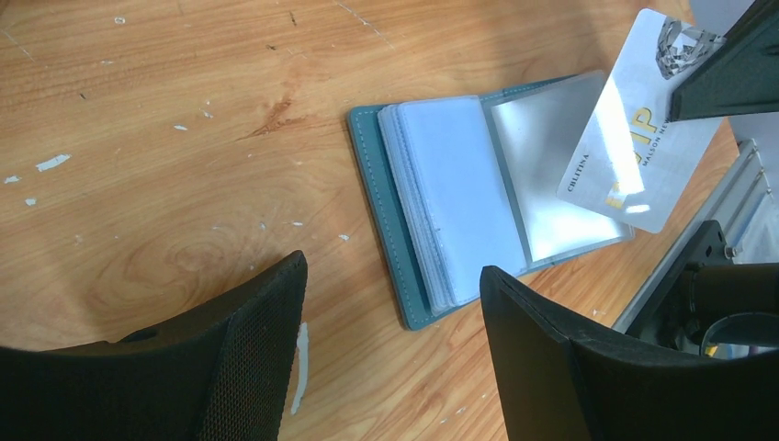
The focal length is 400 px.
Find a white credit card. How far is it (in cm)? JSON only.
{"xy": [639, 152], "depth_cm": 17.5}
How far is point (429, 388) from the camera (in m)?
0.184
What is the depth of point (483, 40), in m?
0.238
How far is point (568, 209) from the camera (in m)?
0.217
